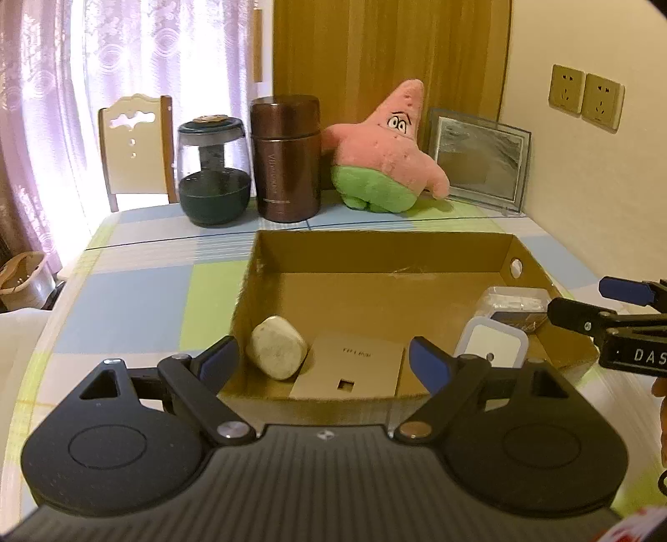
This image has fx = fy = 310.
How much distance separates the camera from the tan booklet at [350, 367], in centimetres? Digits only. 27
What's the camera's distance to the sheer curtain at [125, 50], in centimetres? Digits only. 86
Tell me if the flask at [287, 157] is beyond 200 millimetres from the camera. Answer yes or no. Yes
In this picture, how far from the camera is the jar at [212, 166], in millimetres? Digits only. 435
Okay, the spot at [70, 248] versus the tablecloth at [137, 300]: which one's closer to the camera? tablecloth at [137, 300]
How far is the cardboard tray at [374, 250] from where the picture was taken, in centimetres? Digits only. 37
